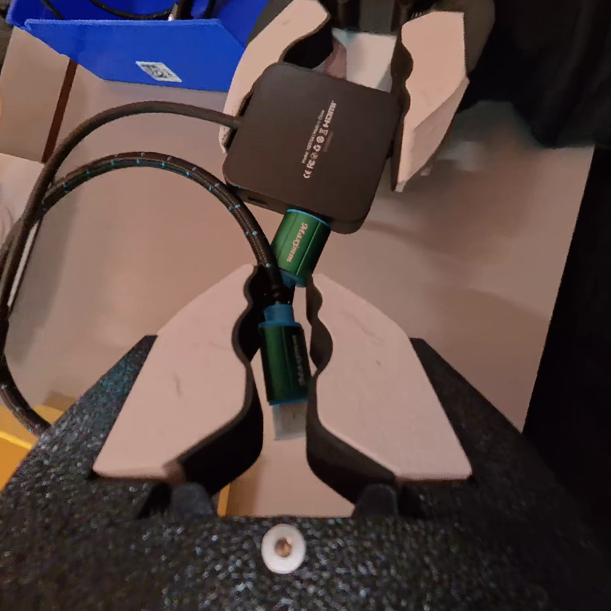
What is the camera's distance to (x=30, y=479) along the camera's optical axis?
0.192 ft

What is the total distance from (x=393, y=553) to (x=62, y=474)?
0.179 feet

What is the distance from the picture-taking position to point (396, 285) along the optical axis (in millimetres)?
293

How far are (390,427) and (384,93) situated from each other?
136mm

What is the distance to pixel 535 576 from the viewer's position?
0.05 meters

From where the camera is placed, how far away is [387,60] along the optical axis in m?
0.19

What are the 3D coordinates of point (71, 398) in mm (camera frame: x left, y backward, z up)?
(271, -398, -106)

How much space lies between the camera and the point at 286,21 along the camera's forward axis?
17.2 centimetres

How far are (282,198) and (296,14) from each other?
0.10m

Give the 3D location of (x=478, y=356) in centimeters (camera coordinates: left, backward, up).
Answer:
(-12.3, -26.8, -3.6)

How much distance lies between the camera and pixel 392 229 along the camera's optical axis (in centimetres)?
29.9

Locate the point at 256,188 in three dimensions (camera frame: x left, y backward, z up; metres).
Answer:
(0.021, -0.142, 0.047)

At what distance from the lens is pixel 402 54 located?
0.16m

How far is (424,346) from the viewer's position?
92 mm

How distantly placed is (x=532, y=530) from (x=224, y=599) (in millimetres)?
46

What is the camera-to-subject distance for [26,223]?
0.15 meters
